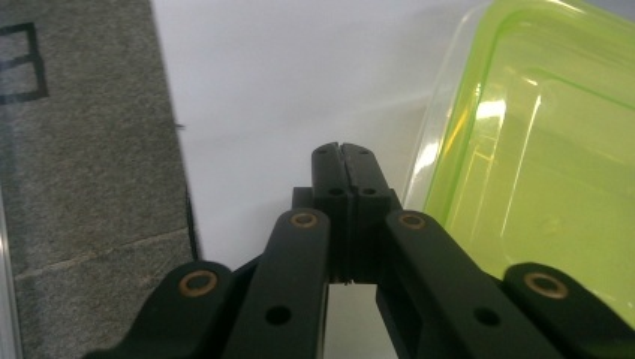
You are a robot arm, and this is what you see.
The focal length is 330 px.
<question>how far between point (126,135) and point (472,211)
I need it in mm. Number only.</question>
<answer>925</answer>
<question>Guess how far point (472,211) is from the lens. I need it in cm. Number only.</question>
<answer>15.2</answer>
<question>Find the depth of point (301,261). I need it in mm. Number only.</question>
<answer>65</answer>
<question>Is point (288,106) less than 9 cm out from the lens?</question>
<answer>no</answer>
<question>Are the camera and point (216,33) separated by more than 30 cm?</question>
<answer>no</answer>
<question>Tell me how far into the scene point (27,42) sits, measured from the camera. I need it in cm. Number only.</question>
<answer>87.9</answer>
